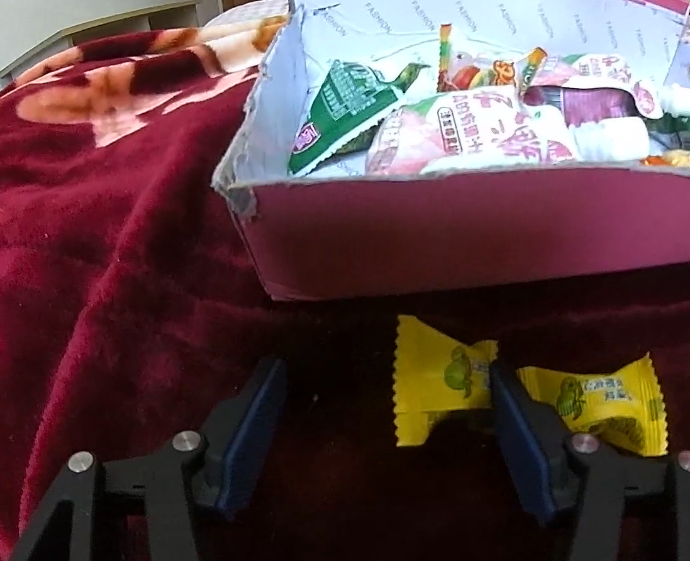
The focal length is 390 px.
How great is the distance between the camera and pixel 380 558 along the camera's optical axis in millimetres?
77

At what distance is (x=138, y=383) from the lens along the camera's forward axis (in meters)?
0.108

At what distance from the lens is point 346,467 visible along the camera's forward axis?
96 mm

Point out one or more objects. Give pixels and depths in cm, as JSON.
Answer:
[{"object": "pink cardboard box", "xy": [522, 239], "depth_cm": 9.7}]

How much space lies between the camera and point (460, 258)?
0.343ft

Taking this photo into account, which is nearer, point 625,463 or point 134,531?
point 625,463

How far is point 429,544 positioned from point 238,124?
0.190 metres

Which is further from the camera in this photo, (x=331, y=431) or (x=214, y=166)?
(x=214, y=166)

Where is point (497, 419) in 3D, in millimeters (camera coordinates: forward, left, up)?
(93, -40, -38)

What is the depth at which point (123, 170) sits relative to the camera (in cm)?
17.3

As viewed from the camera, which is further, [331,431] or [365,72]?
[365,72]

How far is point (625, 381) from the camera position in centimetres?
9.1

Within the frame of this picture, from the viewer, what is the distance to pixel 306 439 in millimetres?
102

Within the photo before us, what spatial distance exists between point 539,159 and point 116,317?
14.3 centimetres

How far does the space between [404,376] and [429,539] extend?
0.154 ft

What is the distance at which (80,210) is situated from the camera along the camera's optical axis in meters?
0.140

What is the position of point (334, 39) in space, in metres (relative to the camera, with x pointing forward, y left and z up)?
(0.196, 0.009, 0.142)

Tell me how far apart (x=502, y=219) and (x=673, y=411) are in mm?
90
